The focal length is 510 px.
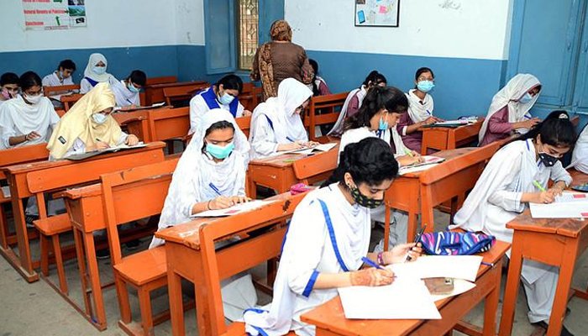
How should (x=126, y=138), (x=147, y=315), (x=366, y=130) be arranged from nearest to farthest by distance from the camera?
1. (x=147, y=315)
2. (x=366, y=130)
3. (x=126, y=138)

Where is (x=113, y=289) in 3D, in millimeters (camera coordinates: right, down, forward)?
(-1170, 788, 3338)

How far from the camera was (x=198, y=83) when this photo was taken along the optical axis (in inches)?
301

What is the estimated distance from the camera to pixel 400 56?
5.89 metres

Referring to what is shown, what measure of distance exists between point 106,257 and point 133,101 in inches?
130

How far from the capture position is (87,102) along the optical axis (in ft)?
12.8

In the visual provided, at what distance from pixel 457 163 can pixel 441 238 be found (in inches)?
43.9

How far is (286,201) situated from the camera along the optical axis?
2312 mm

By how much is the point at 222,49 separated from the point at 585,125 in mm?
5348

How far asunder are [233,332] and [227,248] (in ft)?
1.37

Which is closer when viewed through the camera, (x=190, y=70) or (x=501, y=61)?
(x=501, y=61)

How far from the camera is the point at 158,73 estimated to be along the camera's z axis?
884cm

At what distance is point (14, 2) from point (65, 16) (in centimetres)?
71

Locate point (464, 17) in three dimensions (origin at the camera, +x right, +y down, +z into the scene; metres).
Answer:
(1.74, -1.55, 5.27)

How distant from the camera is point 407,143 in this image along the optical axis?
4824 millimetres

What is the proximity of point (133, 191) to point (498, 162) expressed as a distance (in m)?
2.05

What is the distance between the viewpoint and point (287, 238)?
184 cm

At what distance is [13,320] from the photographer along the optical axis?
298 cm

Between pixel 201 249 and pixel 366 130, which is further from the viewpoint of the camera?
pixel 366 130

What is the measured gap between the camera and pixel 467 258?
1.96m

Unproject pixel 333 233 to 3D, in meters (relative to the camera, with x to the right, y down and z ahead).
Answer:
(0.14, 0.24, 1.87)

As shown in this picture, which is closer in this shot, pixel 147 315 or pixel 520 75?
pixel 147 315

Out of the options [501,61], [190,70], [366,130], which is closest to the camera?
[366,130]
